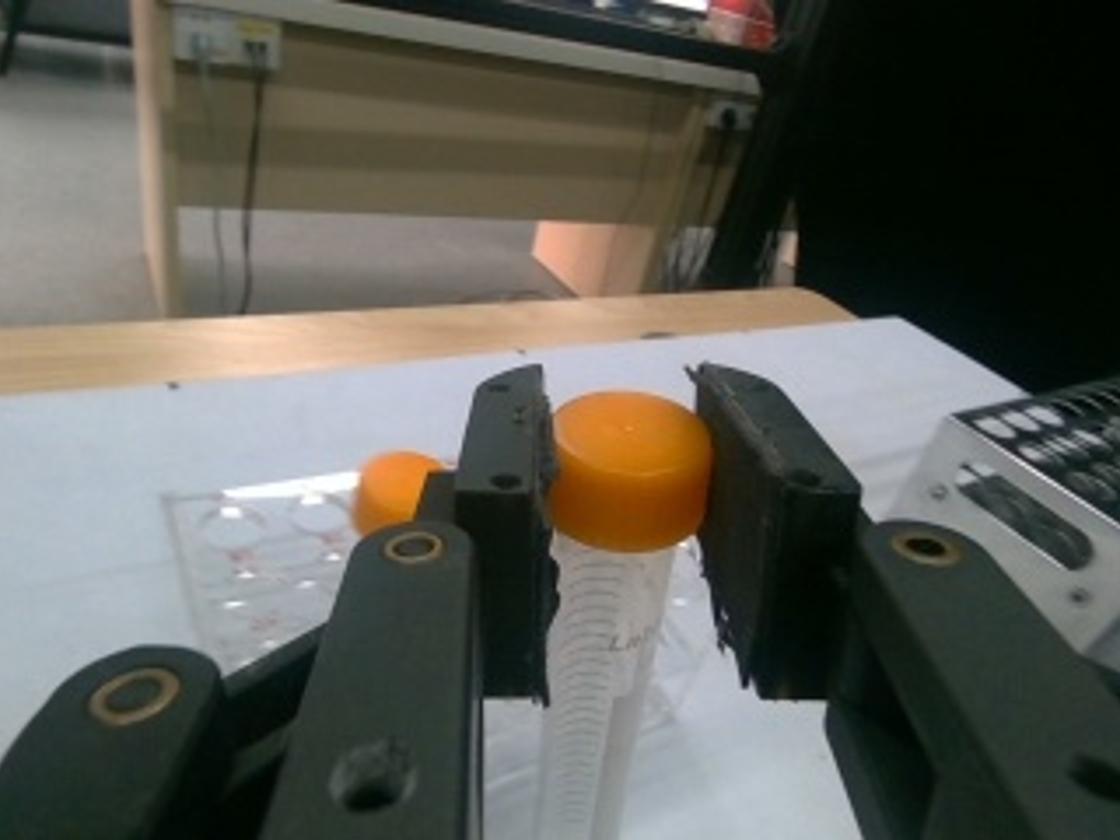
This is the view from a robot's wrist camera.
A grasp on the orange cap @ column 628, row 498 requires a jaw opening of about 19 mm.
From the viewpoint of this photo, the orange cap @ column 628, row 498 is 95 mm away.
